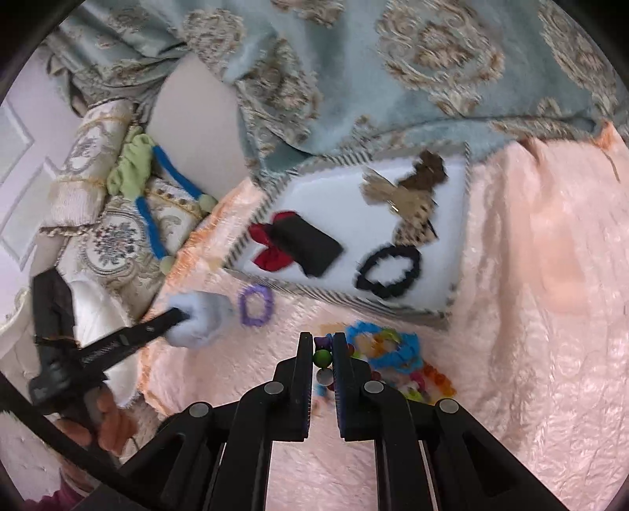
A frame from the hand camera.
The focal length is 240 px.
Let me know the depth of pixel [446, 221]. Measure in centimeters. Pixel [446, 221] sits about 22.5 cm away.
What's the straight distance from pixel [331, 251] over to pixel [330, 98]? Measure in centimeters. Straight line: 30.3 cm.
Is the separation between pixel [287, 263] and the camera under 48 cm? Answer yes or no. yes
